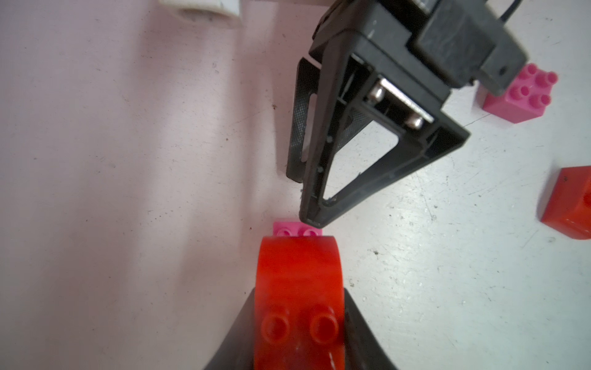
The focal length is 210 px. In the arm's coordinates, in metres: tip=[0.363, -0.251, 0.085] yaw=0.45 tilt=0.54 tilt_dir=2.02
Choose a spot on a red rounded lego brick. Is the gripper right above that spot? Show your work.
Red rounded lego brick: pixel (298, 290)
Going straight down, the gripper lands at: (296, 299)
Offset right in the image ≈ 0.001 m
Offset up in the image ≈ 0.015 m
Image right, in the arm's axes = (cos(yaw), sin(yaw)) = (cos(0.45), sin(0.45)) = (0.900, 0.435)
Image up, in the arm's axes = (-sin(yaw), cos(yaw)) = (-0.435, 0.900)
Move = offset right × image right + offset up × image up = 0.001 × (0.900, 0.435) + 0.015 × (-0.435, 0.900) = (-0.006, 0.014) m
Target = tip + move = (0.363, -0.251) + (-0.006, 0.014) = (0.357, -0.237) m
Distance to move = √((-0.006)² + 0.014²) = 0.015 m
Lined up (within 0.02 m)? 0.015 < 0.02, so yes
